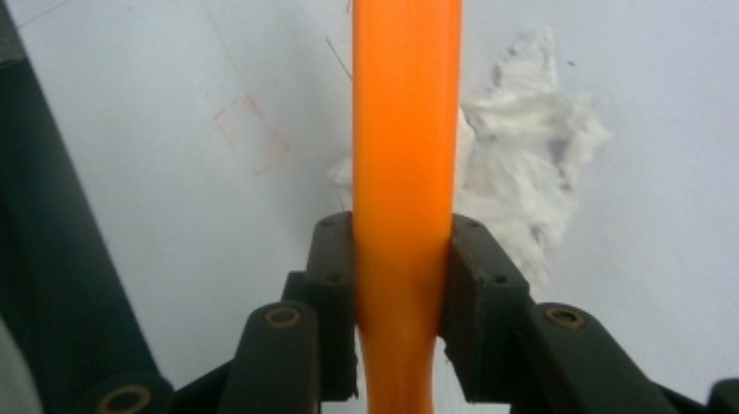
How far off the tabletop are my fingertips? 11.0 cm
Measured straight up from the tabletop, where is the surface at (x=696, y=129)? 0.0 cm
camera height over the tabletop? 22.3 cm
